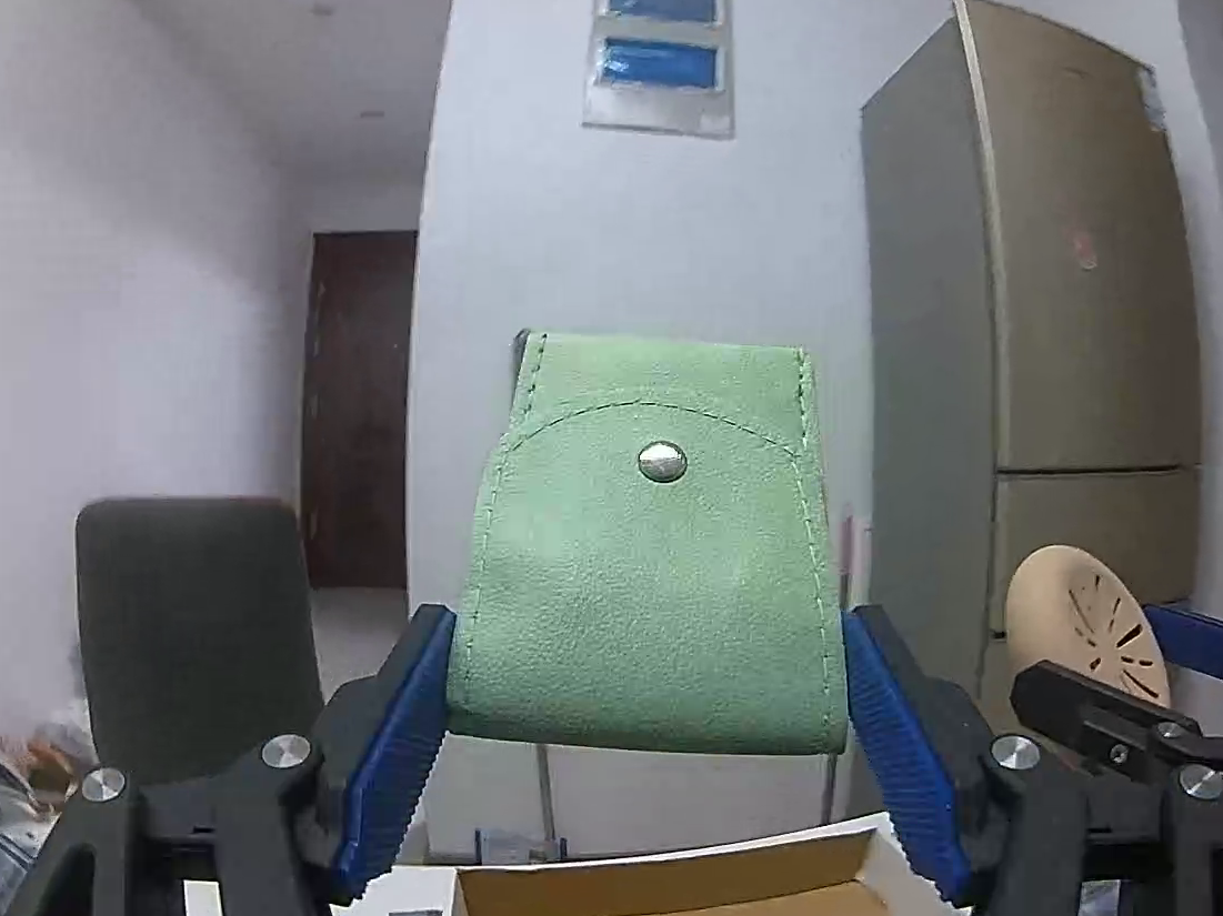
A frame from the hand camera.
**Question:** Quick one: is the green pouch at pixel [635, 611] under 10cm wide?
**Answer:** Yes

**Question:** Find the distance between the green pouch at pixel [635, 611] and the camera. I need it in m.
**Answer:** 0.115m

